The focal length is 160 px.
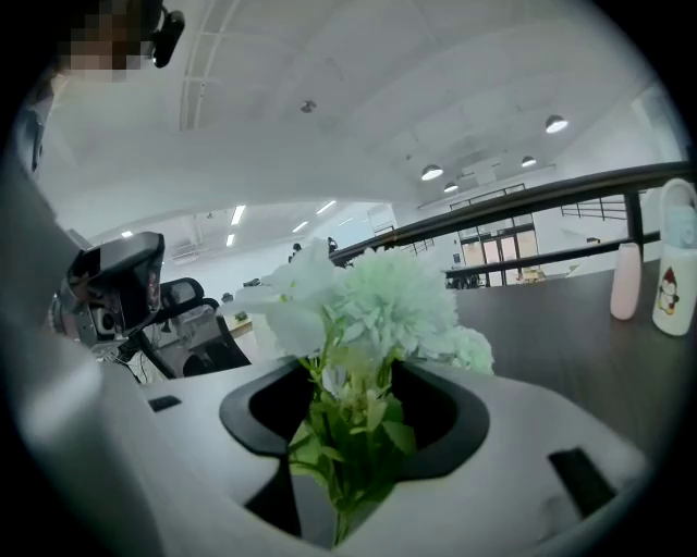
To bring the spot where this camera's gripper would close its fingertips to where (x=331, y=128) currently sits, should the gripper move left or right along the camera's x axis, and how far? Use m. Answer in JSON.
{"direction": "left", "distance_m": 0.378}

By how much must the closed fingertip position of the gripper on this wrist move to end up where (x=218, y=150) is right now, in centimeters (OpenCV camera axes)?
(-186.5, -182.3, 149.5)

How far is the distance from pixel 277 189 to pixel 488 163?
6.326m

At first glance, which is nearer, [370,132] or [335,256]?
[335,256]

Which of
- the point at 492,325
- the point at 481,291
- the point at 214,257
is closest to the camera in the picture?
the point at 492,325

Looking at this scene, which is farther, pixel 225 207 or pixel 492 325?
pixel 225 207

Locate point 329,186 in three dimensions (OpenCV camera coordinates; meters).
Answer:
(-0.431, -1.803, 3.076)

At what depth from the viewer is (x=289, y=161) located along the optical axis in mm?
2404

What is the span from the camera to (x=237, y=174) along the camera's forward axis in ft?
6.162

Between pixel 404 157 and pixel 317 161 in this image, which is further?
pixel 404 157

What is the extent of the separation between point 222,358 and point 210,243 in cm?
680.1

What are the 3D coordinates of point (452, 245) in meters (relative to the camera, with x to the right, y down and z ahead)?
(4.688, -1.395, 6.818)

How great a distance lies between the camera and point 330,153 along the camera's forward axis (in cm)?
298.2

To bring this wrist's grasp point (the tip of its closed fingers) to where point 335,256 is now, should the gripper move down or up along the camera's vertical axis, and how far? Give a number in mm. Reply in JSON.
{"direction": "up", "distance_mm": 172}

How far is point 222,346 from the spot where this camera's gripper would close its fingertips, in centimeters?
108.1

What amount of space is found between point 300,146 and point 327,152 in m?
0.637

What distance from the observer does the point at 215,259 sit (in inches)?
214.31

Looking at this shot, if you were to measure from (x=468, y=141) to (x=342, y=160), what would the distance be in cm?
390.3

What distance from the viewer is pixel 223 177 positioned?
1.745 meters

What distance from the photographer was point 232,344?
0.835m

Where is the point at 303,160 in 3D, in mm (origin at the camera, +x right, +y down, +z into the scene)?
(-866, -2107, 2586)

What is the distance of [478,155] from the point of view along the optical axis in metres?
3.888

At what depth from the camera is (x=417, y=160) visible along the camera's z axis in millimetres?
4245

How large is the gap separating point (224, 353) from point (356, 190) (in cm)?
386.3

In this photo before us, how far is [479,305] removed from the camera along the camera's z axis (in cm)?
40.7

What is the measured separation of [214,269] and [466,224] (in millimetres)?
7611

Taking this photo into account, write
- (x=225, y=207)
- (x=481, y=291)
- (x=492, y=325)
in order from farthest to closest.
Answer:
(x=225, y=207) → (x=481, y=291) → (x=492, y=325)
